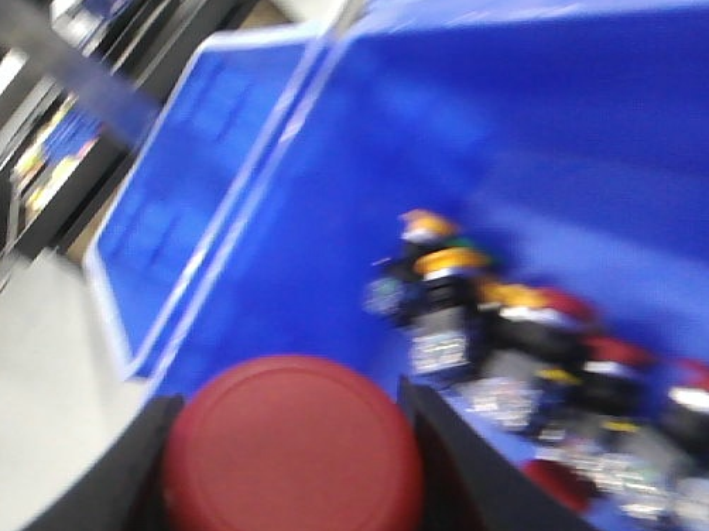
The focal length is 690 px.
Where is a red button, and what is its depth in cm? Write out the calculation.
Pixel: (293, 480)
Edge pixels: (164, 480), (421, 480)
Size in pixels = 421 − 164 = 257 px
True size ≈ 3.4 cm
Depth = focal length × true size ÷ size in pixels = 690 × 3.4 ÷ 257 = 9.1 cm
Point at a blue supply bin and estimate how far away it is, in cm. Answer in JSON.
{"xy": [233, 99], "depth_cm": 94.6}
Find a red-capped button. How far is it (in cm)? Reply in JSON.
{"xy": [610, 349], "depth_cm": 35.3}
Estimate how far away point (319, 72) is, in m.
0.542
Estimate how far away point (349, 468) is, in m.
0.093
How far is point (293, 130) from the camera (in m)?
0.496
